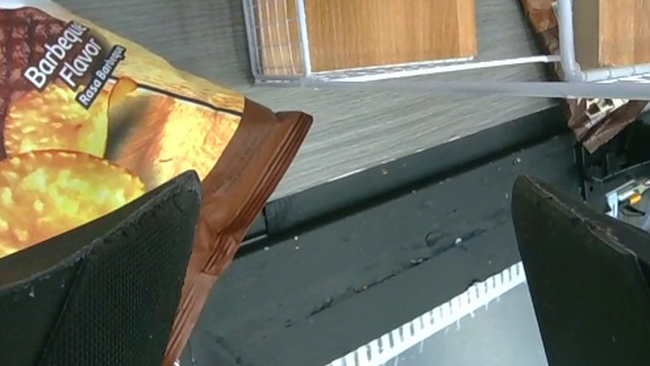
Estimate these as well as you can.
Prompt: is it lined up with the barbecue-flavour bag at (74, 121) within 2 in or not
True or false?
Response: False.

